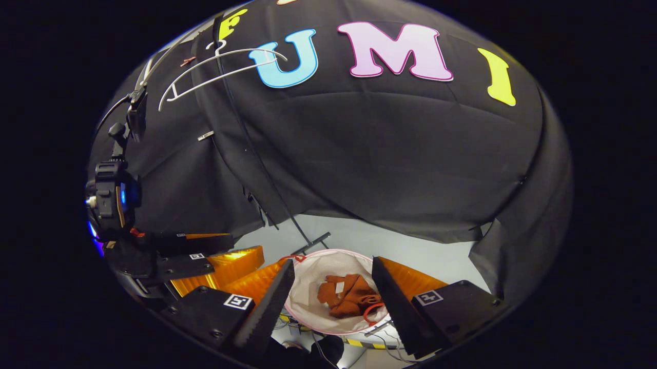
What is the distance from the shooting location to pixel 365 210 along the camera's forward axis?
0.96 metres

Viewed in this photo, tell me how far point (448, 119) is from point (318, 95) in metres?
0.48

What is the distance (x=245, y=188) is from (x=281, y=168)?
0.40 meters

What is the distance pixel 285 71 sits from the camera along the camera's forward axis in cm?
46.3

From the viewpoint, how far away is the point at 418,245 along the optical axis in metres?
1.00

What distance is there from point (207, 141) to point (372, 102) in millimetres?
925

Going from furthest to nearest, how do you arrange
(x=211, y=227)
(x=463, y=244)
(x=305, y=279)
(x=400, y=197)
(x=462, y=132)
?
(x=211, y=227) → (x=463, y=244) → (x=400, y=197) → (x=305, y=279) → (x=462, y=132)

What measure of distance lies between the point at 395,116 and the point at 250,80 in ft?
2.11

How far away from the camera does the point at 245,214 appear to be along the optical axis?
1224 millimetres

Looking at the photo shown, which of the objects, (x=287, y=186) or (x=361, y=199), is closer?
(x=361, y=199)

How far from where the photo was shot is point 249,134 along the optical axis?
77.3 centimetres

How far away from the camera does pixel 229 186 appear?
3.290 feet

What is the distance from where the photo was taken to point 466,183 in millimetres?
556

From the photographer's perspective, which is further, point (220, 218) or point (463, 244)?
point (220, 218)

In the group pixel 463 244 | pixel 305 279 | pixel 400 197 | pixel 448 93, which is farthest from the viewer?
pixel 463 244

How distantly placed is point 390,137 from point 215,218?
1367 millimetres

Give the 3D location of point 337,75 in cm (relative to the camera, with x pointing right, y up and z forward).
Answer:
(2.8, 44.7, 44.1)

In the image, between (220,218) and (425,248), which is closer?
(425,248)

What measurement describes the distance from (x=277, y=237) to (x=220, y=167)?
0.81m

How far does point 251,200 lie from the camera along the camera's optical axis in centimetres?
117.6

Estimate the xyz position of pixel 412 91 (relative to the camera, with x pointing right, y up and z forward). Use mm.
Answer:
(270, 357, 391)

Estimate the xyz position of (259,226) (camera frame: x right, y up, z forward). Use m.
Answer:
(-0.650, -0.392, 1.394)

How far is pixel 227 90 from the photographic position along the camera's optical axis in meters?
0.35
